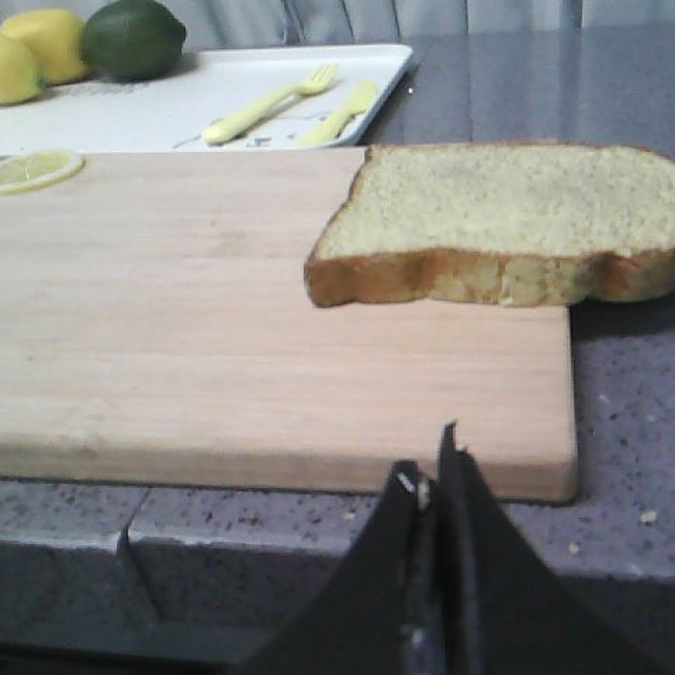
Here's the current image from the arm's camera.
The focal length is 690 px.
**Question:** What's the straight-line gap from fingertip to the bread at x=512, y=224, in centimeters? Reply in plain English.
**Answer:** The gap between the jaw tips and the bread at x=512, y=224 is about 16.0 cm.

